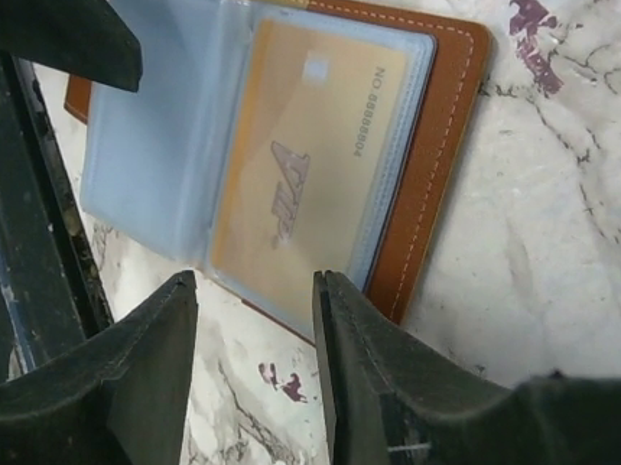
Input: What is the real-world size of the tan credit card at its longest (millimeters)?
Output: 88
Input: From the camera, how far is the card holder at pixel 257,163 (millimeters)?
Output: 183
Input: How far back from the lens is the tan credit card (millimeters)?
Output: 164
